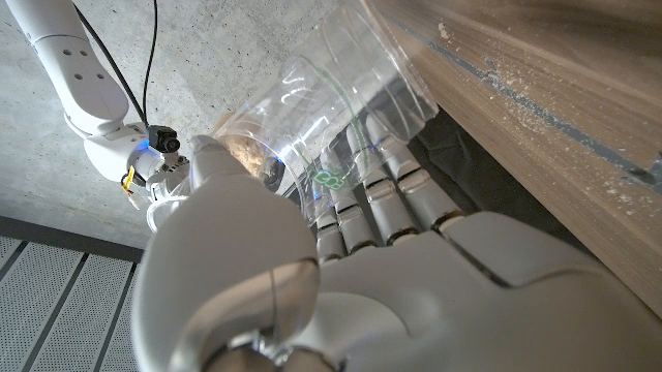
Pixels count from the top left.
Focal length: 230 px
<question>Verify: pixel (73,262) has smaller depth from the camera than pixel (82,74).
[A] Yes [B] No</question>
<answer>B</answer>
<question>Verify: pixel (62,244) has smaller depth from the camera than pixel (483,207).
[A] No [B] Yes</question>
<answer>A</answer>
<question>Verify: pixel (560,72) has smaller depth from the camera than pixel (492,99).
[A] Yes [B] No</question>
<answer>A</answer>
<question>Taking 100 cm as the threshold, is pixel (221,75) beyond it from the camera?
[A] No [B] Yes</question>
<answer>A</answer>
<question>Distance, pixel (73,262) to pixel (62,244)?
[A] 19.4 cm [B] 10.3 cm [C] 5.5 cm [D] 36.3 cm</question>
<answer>B</answer>
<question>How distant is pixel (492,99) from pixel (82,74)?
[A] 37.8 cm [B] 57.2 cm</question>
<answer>B</answer>
